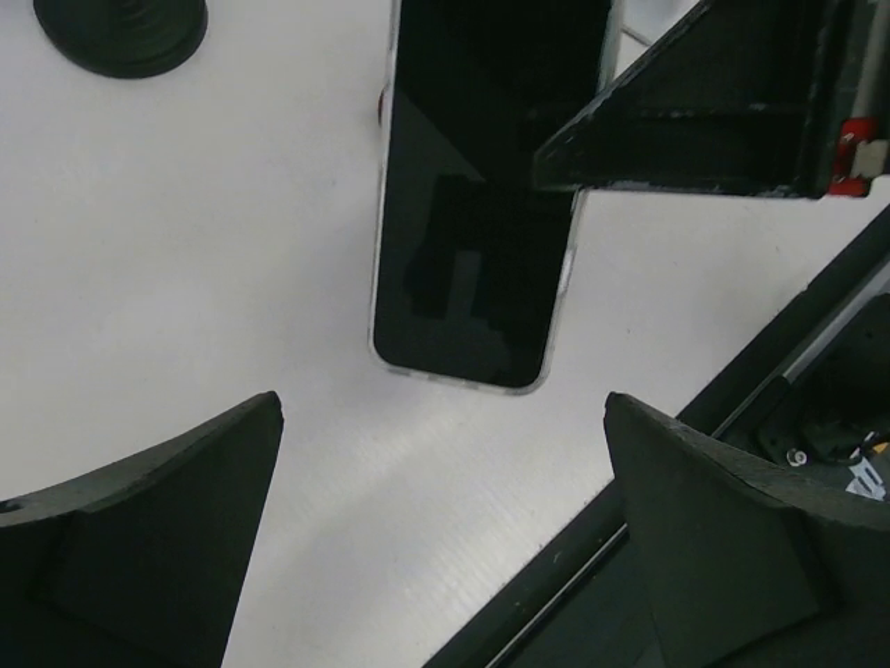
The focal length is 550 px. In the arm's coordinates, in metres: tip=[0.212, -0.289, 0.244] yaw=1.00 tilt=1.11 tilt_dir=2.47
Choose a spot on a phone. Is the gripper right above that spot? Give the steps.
Phone: at (466, 279)
Spot straight below the gripper: (376, 440)
Offset right in the picture ≈ 0.019 m
Offset up in the picture ≈ 0.055 m
Picture right, in the arm's axes = (cos(yaw), sin(yaw)) = (cos(1.00), sin(1.00)) = (0.540, 0.841)
Picture up, in the arm's axes = (-sin(yaw), cos(yaw)) = (-0.841, 0.540)
Move = offset right × picture right + offset up × picture up = 0.019 × (0.540, 0.841) + 0.055 × (-0.841, 0.540) = (-0.036, 0.046) m
Target = tip + move = (0.212, -0.289) + (-0.036, 0.046) = (0.176, -0.243) m
Distance to move = √((-0.036)² + 0.046²) = 0.058 m
Lined up (within 0.02 m)? 0.058 ≥ 0.02, so no
